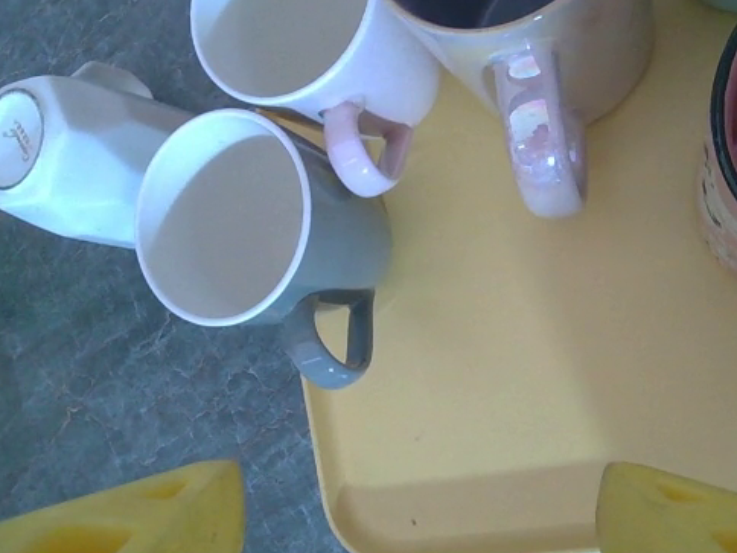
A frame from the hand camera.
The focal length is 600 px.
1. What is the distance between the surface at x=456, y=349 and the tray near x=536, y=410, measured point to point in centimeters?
4.7
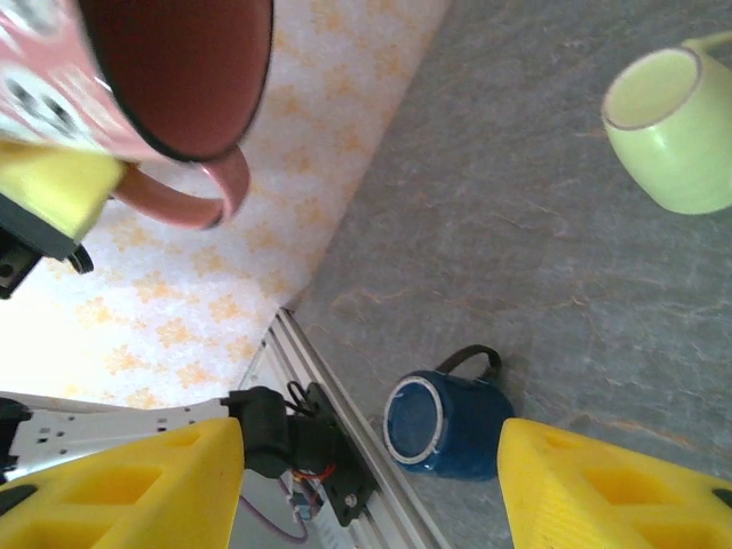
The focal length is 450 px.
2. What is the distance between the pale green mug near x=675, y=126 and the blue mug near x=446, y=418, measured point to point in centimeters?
24.8
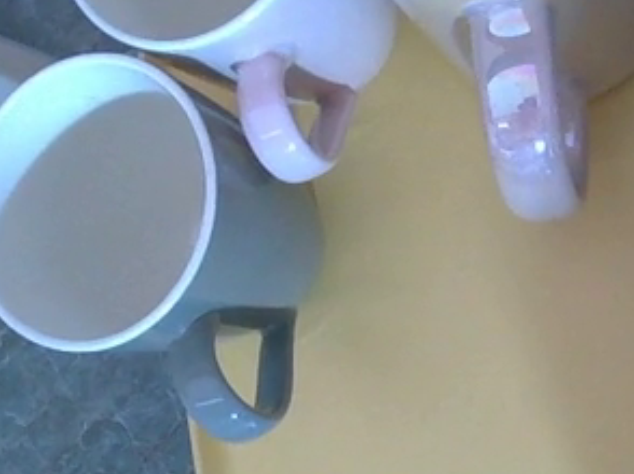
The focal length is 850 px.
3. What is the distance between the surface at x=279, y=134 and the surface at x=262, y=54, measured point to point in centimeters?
2.4
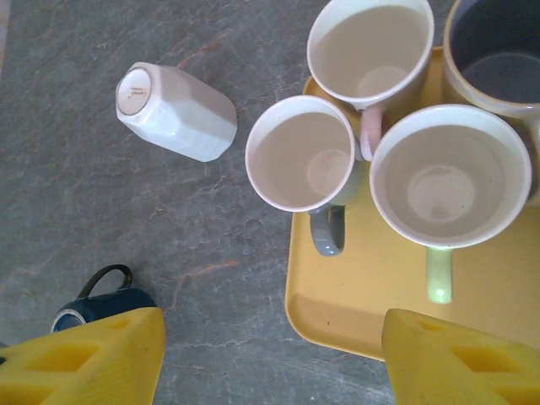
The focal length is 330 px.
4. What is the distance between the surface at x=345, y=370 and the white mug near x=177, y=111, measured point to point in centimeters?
28.3
